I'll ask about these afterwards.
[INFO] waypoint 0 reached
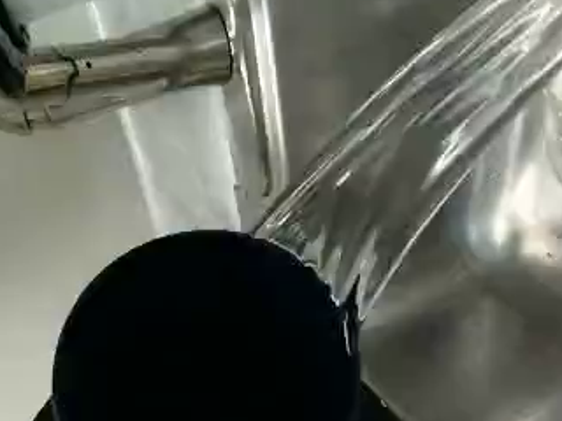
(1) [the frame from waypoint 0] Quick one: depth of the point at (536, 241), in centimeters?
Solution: Roughly 42.2 cm from the viewpoint.
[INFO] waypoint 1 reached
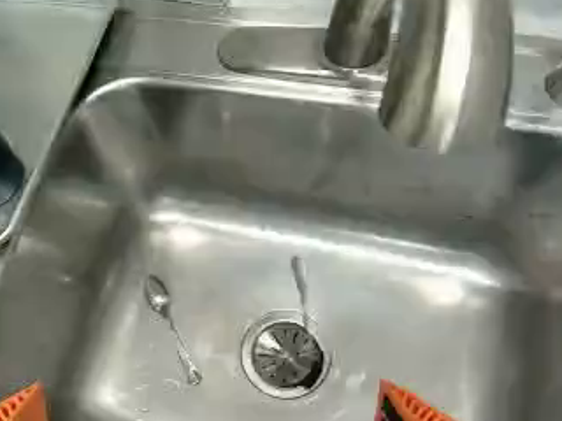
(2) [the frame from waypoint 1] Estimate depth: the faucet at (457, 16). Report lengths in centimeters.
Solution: It's 19.3 cm away.
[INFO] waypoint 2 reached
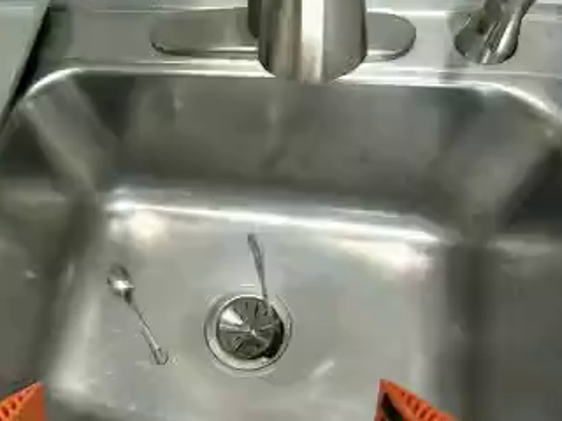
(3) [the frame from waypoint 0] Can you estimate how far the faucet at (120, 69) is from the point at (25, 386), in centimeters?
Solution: approx 41.0 cm
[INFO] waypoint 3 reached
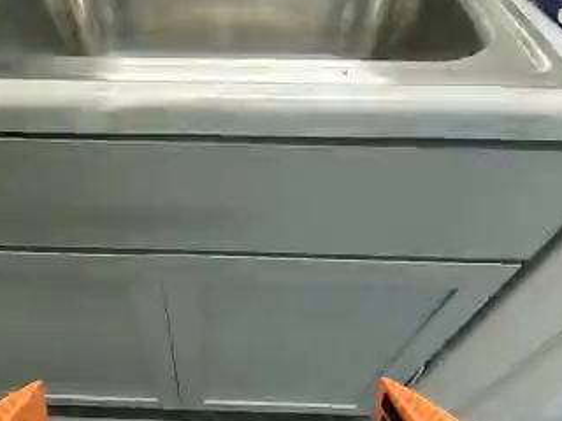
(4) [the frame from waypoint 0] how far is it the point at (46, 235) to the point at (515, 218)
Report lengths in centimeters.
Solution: Just about 46.2 cm.
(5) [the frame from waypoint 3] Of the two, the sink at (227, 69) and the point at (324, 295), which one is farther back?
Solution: The point at (324, 295) is deeper.
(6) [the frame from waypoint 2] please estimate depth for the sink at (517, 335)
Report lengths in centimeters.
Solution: Looks like 40.6 cm.
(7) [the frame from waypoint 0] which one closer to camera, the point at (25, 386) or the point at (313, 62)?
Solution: The point at (313, 62).
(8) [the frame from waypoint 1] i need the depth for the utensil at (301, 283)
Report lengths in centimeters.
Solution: Around 56.7 cm.
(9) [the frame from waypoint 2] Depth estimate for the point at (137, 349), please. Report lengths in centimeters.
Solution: I'd say 51.6 cm.
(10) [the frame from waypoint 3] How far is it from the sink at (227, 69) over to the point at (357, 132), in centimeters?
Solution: Roughly 12.7 cm in a straight line.
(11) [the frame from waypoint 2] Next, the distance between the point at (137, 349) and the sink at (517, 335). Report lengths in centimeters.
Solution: The distance is about 42.1 cm.
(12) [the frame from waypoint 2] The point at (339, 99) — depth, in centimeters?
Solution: Roughly 46.5 cm from the viewpoint.
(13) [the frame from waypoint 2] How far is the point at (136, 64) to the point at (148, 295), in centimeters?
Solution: approx 28.3 cm
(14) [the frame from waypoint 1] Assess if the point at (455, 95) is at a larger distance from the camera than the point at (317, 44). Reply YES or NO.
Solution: NO
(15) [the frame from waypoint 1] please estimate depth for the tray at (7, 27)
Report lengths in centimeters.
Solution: 49.1 cm from the camera.
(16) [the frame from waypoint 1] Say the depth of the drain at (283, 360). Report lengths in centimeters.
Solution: Looks like 52.3 cm.
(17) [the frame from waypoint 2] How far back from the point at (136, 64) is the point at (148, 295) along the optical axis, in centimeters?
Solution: About 9.1 cm.
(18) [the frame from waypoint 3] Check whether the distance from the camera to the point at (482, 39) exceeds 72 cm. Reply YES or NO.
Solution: NO
